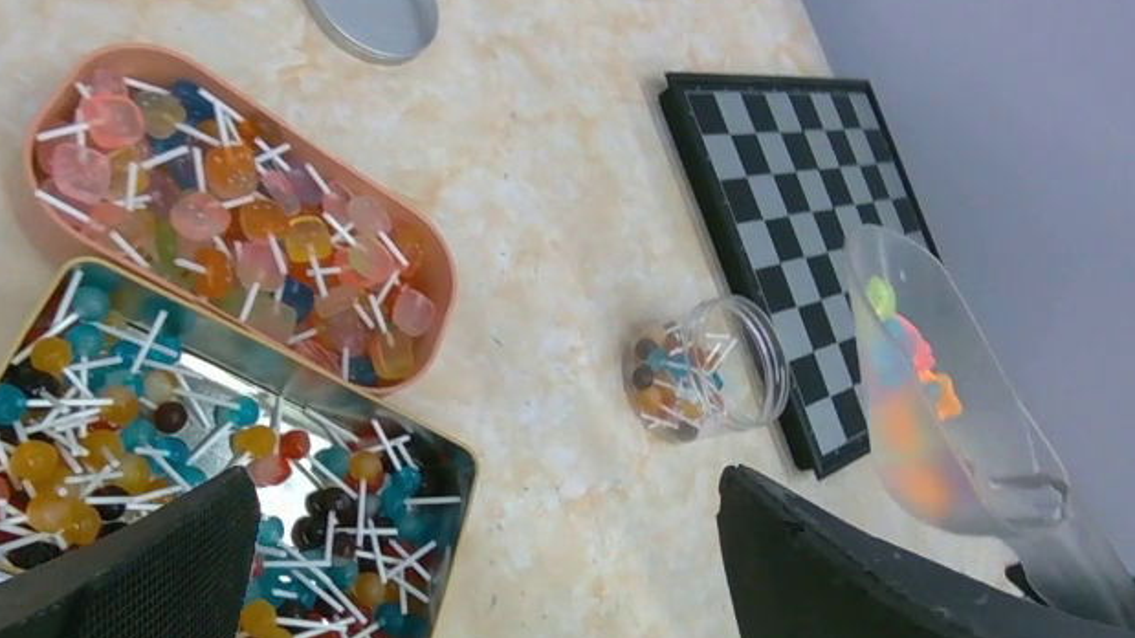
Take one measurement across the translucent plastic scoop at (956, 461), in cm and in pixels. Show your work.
True size ≈ 5.3 cm
Edge pixels: (895, 499), (1030, 418)
Size in pixels = √((1030 - 895)² + (499 - 418)²) = 157 px
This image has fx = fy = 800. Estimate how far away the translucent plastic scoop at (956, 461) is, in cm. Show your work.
Depth = focal length × true size / size in pixels = 800 × 5.3 / 157 = 27.0 cm
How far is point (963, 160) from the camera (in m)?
0.751
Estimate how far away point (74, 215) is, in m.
0.300
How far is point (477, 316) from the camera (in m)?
0.452
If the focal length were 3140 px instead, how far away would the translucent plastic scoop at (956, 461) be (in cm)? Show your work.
Depth = focal length × true size / size in pixels = 3140 × 5.3 / 157 = 106.0 cm
